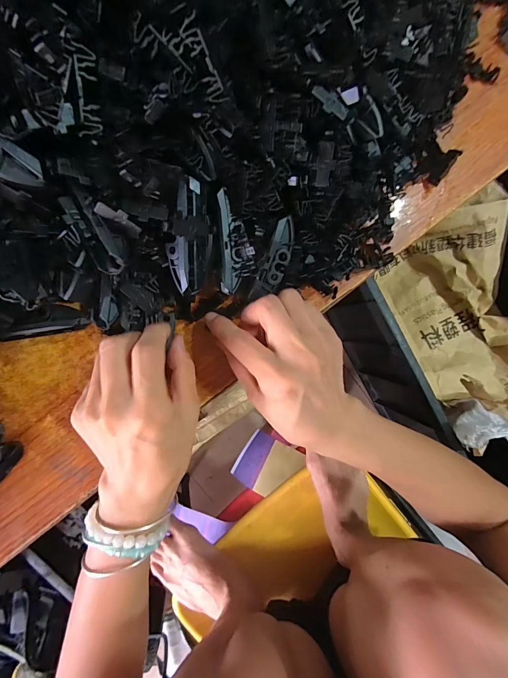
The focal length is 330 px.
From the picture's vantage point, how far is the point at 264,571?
0.463 meters

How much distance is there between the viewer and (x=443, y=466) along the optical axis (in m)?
0.277

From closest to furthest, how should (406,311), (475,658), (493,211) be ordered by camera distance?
1. (475,658)
2. (493,211)
3. (406,311)

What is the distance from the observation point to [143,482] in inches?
8.37

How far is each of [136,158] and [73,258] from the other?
0.072 m

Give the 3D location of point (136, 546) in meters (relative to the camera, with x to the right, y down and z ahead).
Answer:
(-0.079, 0.140, 0.222)

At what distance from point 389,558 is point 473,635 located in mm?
109

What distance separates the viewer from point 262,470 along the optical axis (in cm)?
57.3

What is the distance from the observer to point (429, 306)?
0.798 m

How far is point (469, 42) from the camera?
274 mm

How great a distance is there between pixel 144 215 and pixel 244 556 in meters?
0.471

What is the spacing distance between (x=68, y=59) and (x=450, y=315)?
0.869m

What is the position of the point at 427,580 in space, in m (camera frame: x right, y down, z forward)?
(0.106, 0.148, 0.200)

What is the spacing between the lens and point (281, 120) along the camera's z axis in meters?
0.207

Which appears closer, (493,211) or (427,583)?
(427,583)

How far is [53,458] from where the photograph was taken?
0.825 feet

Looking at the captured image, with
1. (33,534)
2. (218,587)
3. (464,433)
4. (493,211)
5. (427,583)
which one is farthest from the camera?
(493,211)

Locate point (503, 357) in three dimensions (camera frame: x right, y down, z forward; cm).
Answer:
(58.6, 4.3, 76.6)

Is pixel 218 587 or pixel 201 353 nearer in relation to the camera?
pixel 201 353

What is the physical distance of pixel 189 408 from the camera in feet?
0.748

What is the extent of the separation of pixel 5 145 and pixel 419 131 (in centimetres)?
28.6

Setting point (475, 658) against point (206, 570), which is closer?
point (475, 658)

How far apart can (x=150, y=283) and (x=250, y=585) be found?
0.440 metres
